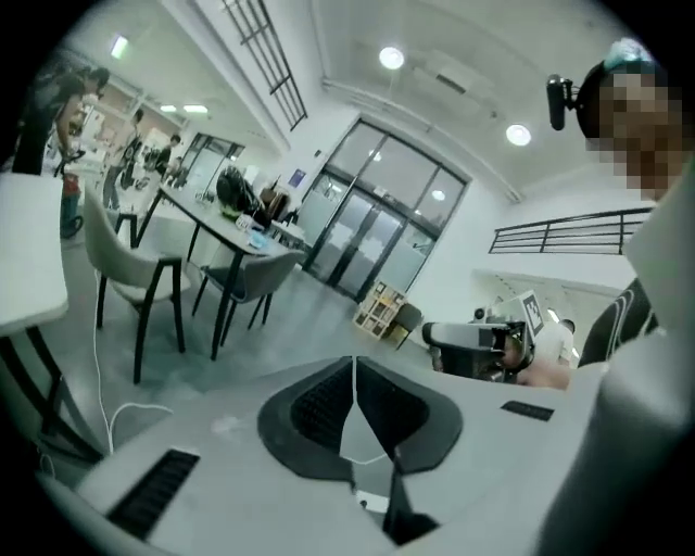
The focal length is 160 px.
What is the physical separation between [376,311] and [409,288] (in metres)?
1.555

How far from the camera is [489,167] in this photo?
118.19 inches

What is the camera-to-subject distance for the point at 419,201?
387.8cm

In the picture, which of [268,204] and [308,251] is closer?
[268,204]

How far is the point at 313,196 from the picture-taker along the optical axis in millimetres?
3941

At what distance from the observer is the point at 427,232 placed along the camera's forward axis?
395.5 centimetres

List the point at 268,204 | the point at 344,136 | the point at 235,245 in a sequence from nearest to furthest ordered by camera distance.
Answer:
the point at 235,245 < the point at 268,204 < the point at 344,136

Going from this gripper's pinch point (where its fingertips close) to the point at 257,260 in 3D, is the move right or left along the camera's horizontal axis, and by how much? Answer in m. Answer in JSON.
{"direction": "left", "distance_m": 0.495}

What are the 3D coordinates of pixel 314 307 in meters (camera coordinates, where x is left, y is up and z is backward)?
(0.571, -0.471, -2.474)

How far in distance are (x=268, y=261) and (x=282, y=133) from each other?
4.081m

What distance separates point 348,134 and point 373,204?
2.227 m

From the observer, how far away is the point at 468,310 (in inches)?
148.47

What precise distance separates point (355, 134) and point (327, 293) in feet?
14.350

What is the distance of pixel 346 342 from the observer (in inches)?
79.90

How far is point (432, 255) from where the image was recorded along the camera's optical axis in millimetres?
3711

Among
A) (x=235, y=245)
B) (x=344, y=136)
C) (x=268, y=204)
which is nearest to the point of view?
(x=235, y=245)

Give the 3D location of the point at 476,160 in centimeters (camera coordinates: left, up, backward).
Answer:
(-316.1, 298.1, -305.6)

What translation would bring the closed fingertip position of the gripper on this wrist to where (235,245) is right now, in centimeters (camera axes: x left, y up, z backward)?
(61.6, 21.7, -64.0)

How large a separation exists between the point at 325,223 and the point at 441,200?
313.5 centimetres

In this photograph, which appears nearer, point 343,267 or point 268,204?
point 268,204

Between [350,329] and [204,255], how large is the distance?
2310mm

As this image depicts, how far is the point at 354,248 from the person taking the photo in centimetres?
406.7

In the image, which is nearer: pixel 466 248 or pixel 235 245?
pixel 235 245

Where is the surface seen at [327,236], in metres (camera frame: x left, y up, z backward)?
(0.608, 1.038, -4.056)

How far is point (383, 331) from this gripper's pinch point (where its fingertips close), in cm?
281.0

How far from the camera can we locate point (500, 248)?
10.563ft

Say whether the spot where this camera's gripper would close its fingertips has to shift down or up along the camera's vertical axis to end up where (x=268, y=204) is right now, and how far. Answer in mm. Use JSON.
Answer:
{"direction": "up", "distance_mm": 1647}
